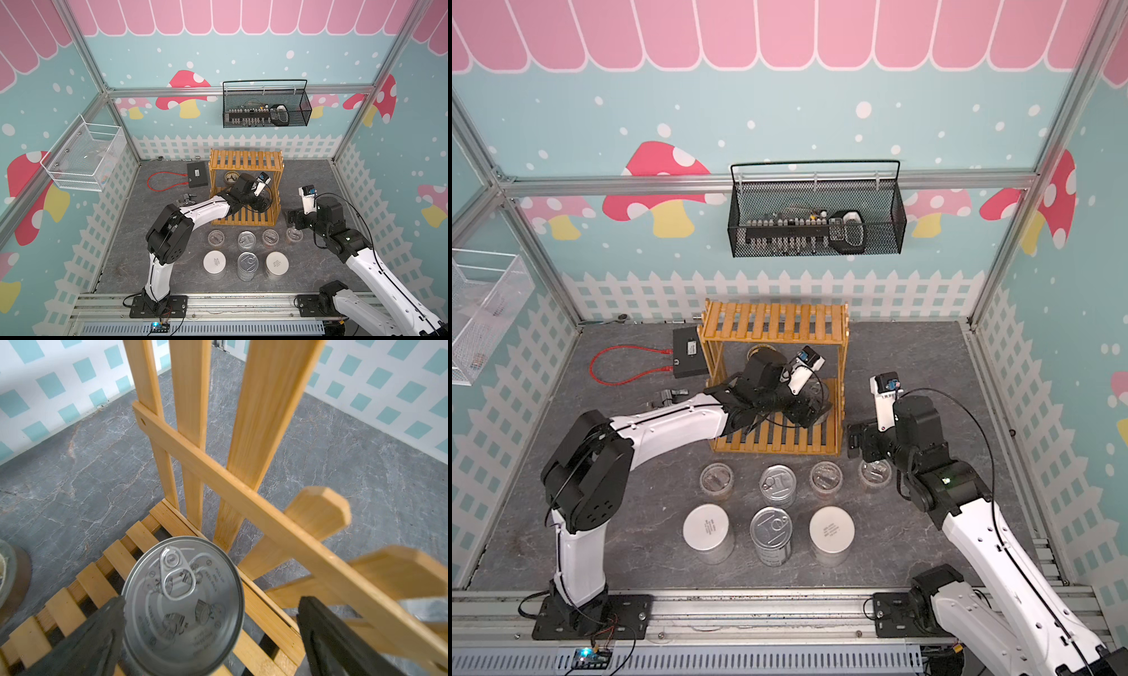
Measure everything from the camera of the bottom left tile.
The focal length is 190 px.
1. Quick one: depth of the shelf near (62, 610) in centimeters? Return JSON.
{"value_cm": 16.8}
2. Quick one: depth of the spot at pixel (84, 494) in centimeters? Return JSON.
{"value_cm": 24.2}
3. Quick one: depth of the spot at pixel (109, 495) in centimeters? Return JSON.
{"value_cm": 24.7}
